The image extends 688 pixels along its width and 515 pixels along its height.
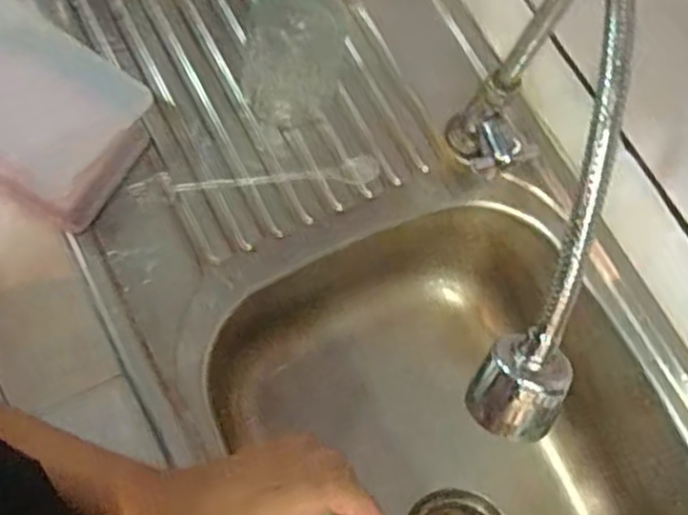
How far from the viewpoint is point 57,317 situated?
57.7cm

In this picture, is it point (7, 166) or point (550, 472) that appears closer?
point (7, 166)

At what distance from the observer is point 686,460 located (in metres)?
0.66

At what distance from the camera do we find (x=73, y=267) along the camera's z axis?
592 millimetres

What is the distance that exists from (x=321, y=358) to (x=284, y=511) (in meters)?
0.37

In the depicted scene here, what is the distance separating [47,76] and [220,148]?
0.16m

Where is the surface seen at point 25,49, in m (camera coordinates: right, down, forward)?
(-0.275, -0.180, 0.627)

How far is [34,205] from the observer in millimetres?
598

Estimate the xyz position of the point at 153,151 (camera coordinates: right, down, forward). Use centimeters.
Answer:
(-16.9, -9.4, 65.0)

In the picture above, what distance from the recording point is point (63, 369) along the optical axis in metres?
0.57

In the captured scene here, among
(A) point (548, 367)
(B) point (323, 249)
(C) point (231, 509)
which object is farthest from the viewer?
(B) point (323, 249)

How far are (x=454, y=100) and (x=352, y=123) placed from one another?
0.13m

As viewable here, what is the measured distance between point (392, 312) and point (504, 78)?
0.27 m

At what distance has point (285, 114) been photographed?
2.166 feet

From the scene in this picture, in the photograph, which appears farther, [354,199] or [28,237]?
[354,199]

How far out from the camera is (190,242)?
2.040 feet

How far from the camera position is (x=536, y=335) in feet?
1.46

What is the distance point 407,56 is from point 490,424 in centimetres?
42.8

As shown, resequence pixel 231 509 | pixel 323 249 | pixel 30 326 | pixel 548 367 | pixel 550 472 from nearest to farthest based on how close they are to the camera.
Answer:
pixel 231 509 → pixel 548 367 → pixel 30 326 → pixel 323 249 → pixel 550 472

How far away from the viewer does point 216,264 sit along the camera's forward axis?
617 mm

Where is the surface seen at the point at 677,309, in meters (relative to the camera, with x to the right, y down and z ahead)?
(0.290, 0.047, 0.673)

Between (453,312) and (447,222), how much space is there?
0.427 ft
